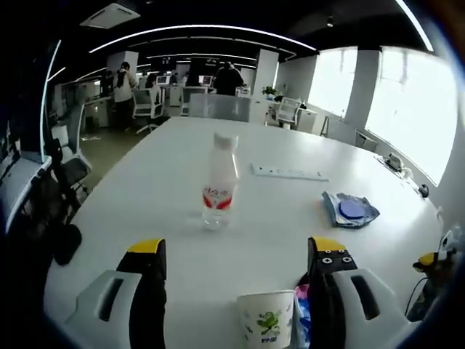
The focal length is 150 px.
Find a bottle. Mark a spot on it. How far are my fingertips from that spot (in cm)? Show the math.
Where the fingertips would meet: at (234, 231), depth ≈ 12.4 cm
Bottle: at (219, 192), depth ≈ 21.5 cm
Forward = object depth − fingertip depth = 21.5 − 12.4 = 9.1 cm
Right of the fingertips ≈ -2.3 cm
Down from the fingertips ≈ -2.2 cm
Straight-line distance = √(forward² + right² + down²) = √(9.1² + (-2.3)² + (-2.2)²) = 9.6 cm
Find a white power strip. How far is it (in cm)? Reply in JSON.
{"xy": [259, 170], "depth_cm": 47.1}
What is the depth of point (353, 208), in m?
0.350
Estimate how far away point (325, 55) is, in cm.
282.5
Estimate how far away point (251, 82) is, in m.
5.209
